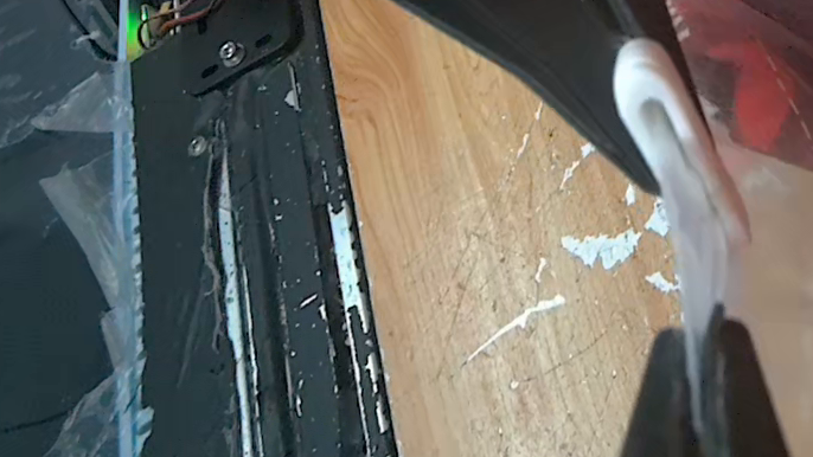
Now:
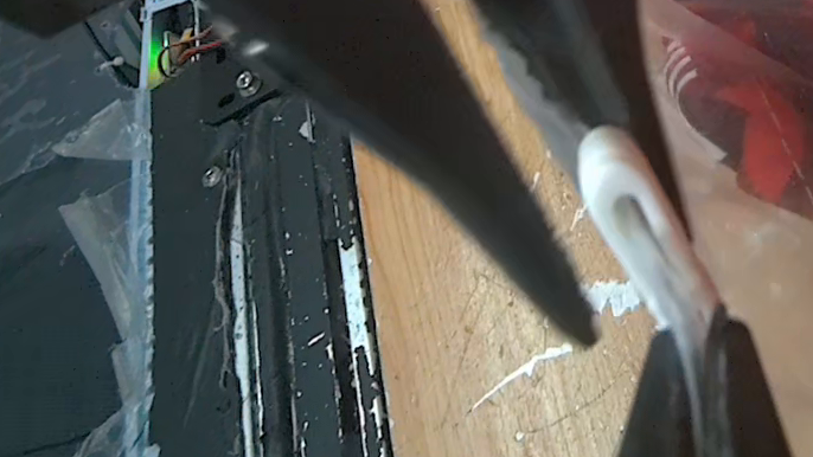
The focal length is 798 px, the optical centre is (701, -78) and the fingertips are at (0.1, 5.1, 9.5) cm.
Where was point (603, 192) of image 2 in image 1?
[634, 94]
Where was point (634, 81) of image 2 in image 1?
[656, 14]
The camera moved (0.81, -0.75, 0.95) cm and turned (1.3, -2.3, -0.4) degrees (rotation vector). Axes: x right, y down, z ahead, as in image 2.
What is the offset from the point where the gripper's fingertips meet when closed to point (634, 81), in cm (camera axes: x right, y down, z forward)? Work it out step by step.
In image 1: (656, 14)
Lens distortion: small, but non-square pixels can throw off triangulation
Depth by eye ≈ 12.8 cm
Right of the camera ≈ -1.1 cm
Down from the camera ≈ 2.4 cm
From the fingertips = (right, down, depth) - fingertips = (-1.1, 2.4, 12.8) - (0.1, 5.1, 9.5) = (-1.2, -2.7, 3.3) cm
If I closed now, would that point be between the fingertips? no
